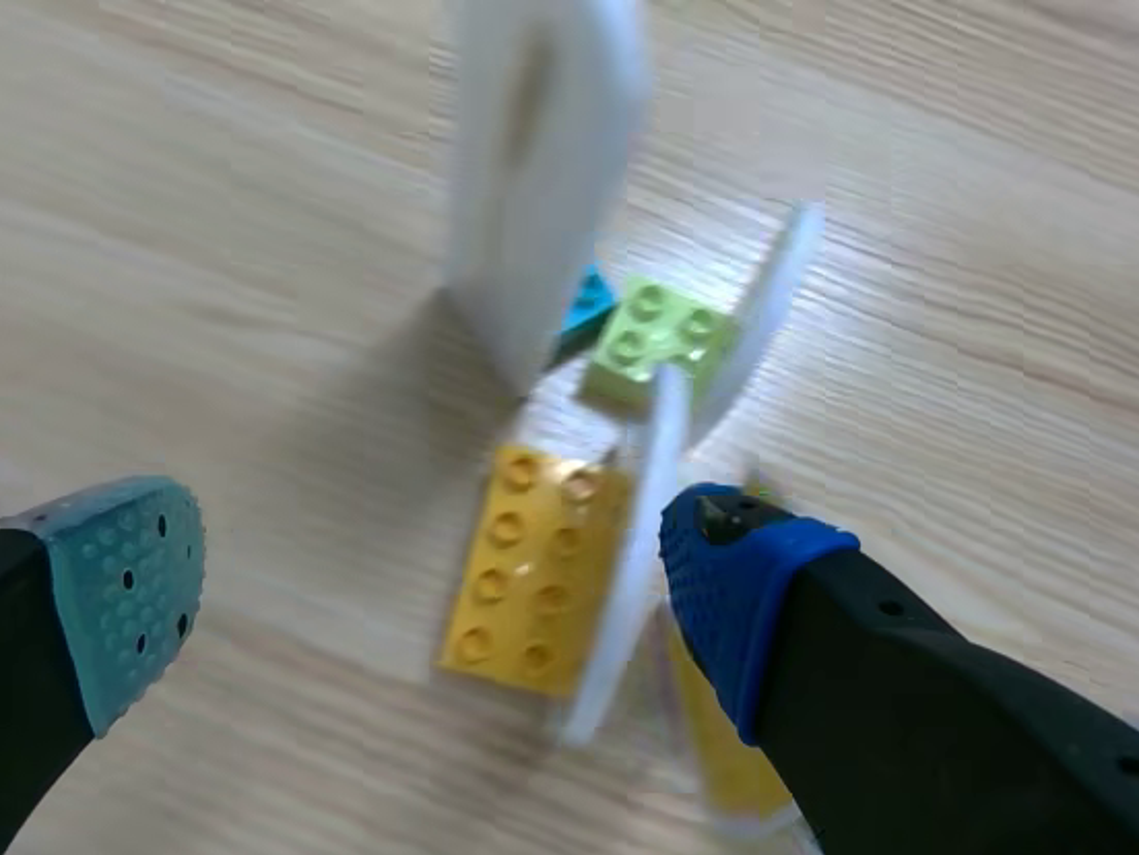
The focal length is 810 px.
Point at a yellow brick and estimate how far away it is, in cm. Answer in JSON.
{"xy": [527, 568], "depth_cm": 22.9}
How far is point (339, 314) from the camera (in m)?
0.258
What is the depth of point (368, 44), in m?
0.278
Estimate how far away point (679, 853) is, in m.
0.233
